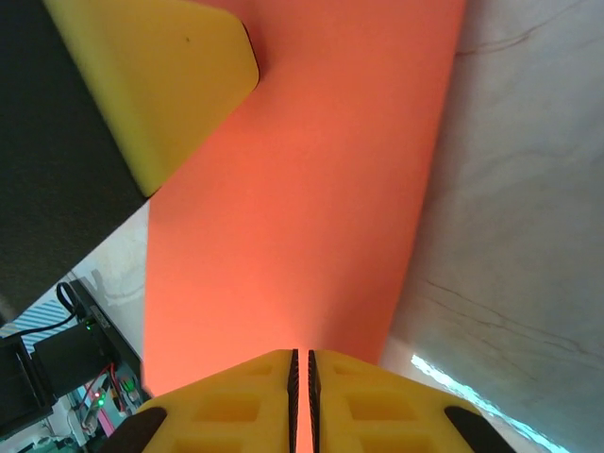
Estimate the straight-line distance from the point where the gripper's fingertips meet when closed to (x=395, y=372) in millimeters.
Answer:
29

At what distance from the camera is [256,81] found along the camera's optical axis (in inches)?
3.24

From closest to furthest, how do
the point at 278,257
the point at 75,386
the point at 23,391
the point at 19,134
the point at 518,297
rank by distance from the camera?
the point at 19,134, the point at 518,297, the point at 278,257, the point at 23,391, the point at 75,386

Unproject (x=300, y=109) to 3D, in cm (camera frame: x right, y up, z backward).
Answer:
(0.1, 2.5, -8.0)

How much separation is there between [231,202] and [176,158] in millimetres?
34

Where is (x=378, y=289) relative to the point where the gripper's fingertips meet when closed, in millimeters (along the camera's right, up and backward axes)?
(18, 21, 6)

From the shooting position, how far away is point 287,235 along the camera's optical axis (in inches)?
3.58

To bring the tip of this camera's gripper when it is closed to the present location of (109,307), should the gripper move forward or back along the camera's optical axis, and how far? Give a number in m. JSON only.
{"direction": "forward", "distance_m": 0.285}

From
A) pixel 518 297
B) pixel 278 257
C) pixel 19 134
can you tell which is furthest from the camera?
pixel 278 257

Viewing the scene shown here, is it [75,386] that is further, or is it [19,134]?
[75,386]

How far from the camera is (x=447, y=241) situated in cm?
7.9

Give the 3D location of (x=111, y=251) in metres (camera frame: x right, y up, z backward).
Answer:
(-0.148, -0.019, -0.294)

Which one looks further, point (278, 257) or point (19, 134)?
point (278, 257)

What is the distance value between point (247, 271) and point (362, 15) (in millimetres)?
68

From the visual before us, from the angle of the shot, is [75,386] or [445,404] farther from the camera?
[75,386]

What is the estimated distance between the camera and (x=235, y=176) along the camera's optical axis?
95 mm

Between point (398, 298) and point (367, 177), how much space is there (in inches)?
1.32

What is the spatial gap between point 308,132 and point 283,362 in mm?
50

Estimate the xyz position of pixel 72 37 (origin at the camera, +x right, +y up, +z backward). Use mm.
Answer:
(-32, 27, -52)

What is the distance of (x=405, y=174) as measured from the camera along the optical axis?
78 millimetres

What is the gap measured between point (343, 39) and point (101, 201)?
0.175ft

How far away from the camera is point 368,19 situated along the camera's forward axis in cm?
6.9

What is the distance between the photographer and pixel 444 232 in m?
0.079

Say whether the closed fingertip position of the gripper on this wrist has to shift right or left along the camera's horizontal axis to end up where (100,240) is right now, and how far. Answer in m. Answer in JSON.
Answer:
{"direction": "left", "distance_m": 0.035}

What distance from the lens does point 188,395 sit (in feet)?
0.220

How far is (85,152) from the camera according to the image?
57mm
